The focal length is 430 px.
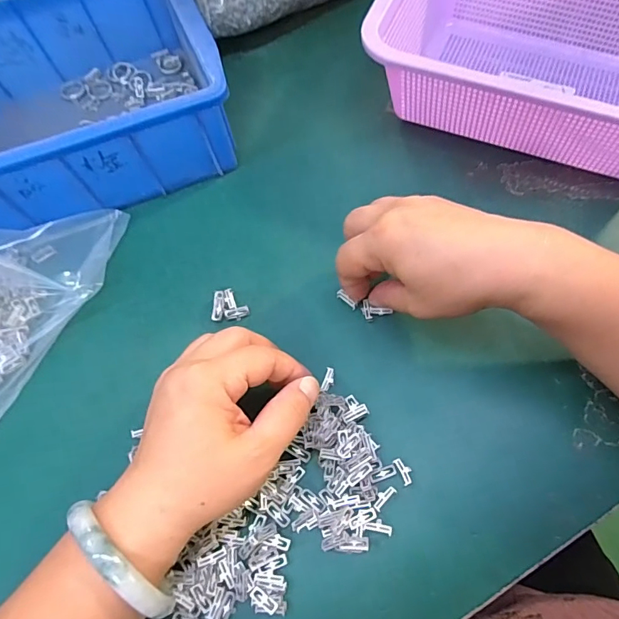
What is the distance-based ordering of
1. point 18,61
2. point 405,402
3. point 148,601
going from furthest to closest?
point 18,61 > point 405,402 > point 148,601

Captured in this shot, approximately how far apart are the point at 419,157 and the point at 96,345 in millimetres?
286

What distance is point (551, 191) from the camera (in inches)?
12.95

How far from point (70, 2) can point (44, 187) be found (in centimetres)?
17.0

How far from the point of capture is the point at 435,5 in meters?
0.40

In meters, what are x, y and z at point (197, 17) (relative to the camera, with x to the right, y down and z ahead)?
(-0.078, -0.213, 0.359)

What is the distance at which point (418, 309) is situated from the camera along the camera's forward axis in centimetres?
24.3

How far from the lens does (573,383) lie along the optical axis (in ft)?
0.84

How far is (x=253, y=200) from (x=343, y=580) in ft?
0.93

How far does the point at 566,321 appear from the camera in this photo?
203 millimetres

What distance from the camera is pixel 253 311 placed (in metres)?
0.31

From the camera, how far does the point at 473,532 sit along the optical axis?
22.6cm

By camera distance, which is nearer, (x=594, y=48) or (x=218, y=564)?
(x=218, y=564)

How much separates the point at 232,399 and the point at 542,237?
17.5 centimetres

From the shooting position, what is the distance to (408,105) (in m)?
0.36

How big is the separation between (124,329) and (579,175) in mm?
366

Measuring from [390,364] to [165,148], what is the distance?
225mm

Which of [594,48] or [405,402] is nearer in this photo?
[405,402]

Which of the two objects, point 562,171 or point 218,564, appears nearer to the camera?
point 218,564

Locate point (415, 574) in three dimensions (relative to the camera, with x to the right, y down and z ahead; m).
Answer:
(0.060, 0.150, 0.219)

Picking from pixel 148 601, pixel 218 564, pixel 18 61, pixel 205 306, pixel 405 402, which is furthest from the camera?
pixel 18 61

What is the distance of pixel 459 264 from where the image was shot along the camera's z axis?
214mm

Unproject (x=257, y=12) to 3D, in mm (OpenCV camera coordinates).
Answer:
(-40, -256, 418)
